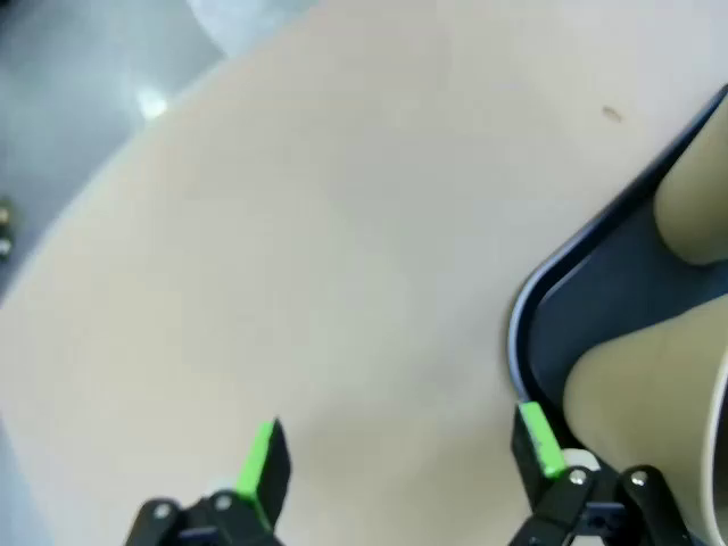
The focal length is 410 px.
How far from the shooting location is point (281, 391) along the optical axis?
0.806 feet

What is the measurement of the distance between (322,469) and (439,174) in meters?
0.20

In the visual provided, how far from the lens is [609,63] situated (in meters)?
0.24

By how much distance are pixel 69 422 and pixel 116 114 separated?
164.7cm

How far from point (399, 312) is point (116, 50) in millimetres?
2133

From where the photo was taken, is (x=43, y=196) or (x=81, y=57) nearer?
(x=43, y=196)

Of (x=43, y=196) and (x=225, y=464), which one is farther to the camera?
(x=43, y=196)

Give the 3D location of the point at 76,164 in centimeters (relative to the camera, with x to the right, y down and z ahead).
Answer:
(-125.0, -50.2, 145.5)

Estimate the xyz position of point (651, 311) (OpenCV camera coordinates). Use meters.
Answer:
(0.173, 0.019, 0.208)

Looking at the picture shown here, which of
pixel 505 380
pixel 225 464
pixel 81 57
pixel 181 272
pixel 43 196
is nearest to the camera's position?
pixel 505 380

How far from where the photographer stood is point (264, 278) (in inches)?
10.27

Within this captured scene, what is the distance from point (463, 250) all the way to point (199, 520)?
0.656 feet

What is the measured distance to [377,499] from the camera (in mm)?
223

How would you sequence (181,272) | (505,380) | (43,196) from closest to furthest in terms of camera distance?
(505,380) → (181,272) → (43,196)

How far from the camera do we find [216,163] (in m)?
0.28

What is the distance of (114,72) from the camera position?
1.52m

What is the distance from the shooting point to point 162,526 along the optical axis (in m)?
0.08

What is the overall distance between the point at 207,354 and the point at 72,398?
0.15 meters

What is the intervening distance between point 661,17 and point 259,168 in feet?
1.20

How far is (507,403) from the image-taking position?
0.718 ft

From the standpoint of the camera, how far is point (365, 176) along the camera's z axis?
26.0cm

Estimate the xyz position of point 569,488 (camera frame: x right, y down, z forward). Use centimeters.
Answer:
(4.8, 4.9, 8.0)
